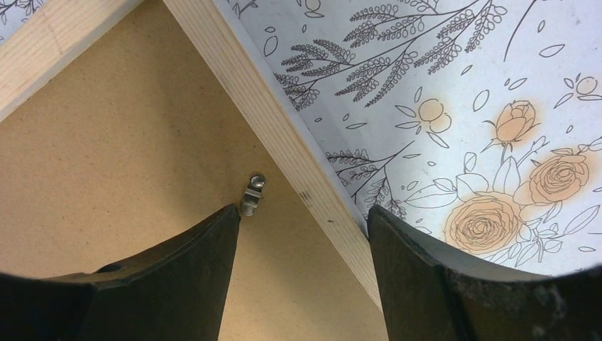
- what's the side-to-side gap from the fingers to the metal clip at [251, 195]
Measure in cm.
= left: 2.4
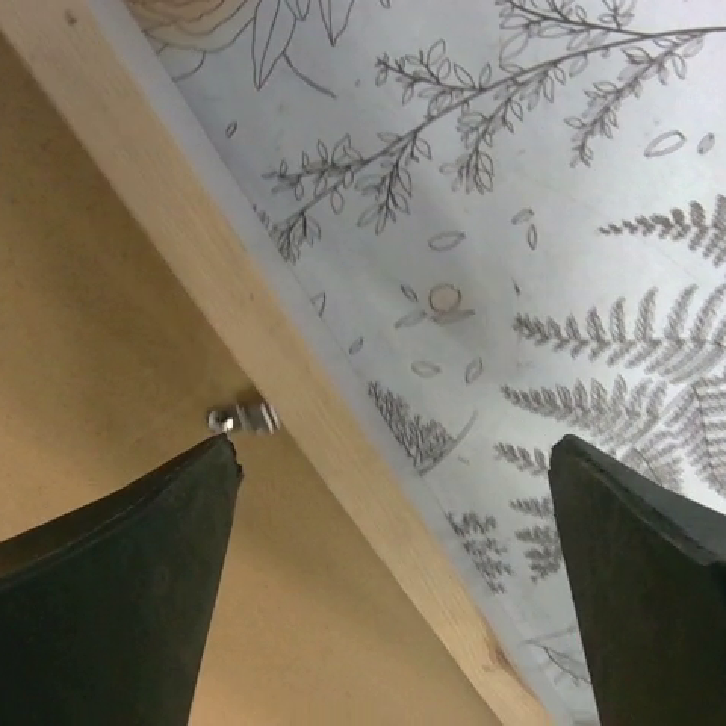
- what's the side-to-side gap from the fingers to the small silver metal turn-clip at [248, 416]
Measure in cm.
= left: 3.4
